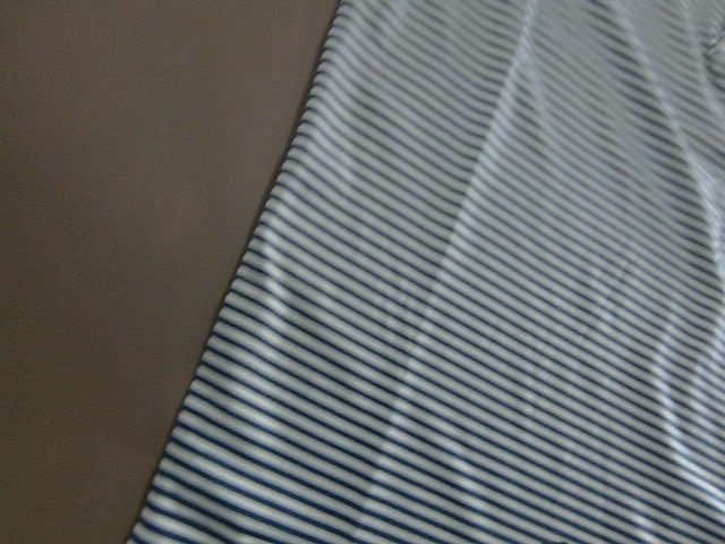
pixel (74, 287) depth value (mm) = 196
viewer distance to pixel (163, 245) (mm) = 207
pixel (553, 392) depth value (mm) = 260
